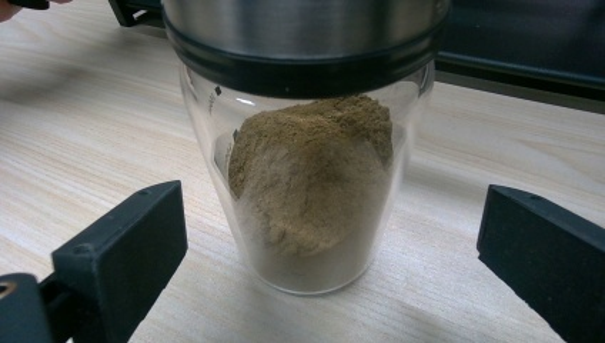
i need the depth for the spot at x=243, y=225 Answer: 97 millimetres
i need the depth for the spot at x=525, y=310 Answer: 116 millimetres
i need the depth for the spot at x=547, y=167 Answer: 163 millimetres
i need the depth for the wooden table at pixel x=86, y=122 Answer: 198 millimetres
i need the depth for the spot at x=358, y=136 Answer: 68 millimetres
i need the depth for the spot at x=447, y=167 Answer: 164 millimetres
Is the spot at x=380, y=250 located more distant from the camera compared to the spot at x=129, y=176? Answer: No
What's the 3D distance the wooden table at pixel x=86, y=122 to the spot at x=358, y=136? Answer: 200 millimetres
